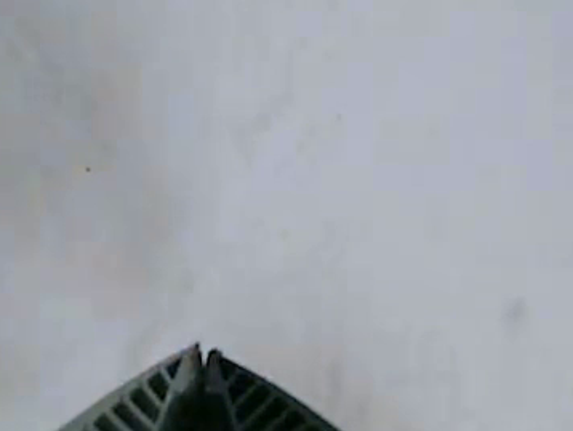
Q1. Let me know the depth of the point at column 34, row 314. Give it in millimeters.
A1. 159mm.

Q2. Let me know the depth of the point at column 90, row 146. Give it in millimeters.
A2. 167mm.

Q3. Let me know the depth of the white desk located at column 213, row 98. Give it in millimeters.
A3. 177mm.

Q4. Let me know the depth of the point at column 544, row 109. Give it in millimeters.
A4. 206mm.

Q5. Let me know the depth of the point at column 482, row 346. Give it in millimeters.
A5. 193mm.

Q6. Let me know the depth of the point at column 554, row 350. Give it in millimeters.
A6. 199mm.

